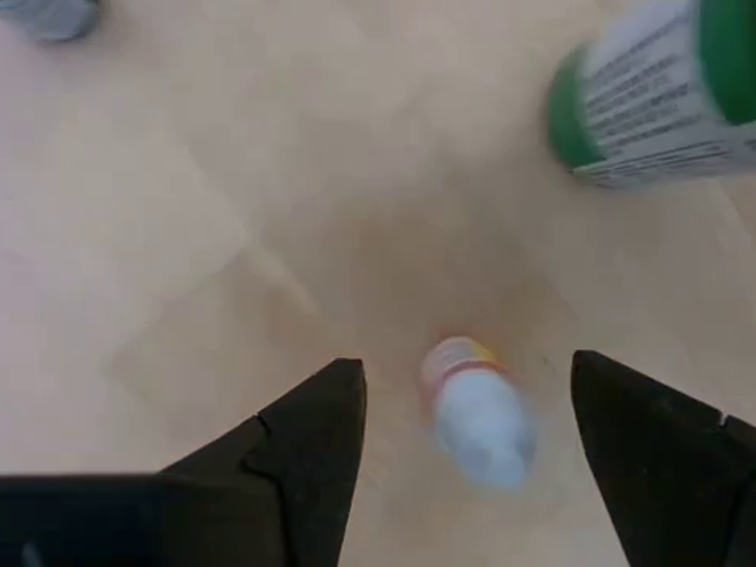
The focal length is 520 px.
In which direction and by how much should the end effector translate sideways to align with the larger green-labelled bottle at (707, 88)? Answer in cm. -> right: 2.8 cm
